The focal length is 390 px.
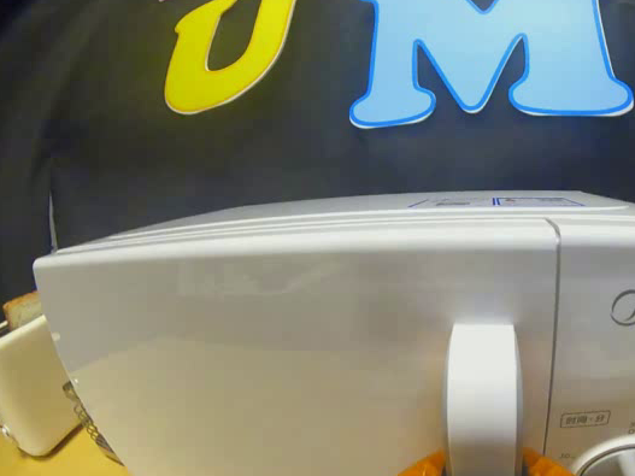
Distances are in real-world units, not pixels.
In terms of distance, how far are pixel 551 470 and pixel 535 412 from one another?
2.4cm

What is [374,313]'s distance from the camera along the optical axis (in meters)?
0.117

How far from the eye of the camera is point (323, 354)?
12.8 centimetres

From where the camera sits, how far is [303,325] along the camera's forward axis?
128 mm

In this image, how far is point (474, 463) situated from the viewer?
0.278 feet

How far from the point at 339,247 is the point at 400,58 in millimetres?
454

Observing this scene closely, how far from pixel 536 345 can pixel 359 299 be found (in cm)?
5.6

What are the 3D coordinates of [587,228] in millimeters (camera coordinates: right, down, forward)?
(74, -5, 91)

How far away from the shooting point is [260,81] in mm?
574

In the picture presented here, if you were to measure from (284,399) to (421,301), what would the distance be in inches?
2.84

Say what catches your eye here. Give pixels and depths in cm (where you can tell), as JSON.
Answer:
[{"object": "toaster", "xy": [19, 386]}, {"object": "boxy white microwave", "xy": [306, 380], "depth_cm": 13.3}]

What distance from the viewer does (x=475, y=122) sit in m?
0.432

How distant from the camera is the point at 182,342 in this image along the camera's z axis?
0.515 feet

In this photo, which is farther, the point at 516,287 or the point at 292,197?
the point at 292,197

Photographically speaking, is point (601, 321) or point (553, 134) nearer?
point (601, 321)

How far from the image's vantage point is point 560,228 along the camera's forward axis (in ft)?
0.310

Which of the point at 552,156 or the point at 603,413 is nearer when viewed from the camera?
the point at 603,413

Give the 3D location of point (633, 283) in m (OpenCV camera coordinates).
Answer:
(0.087, 0.012, 0.084)
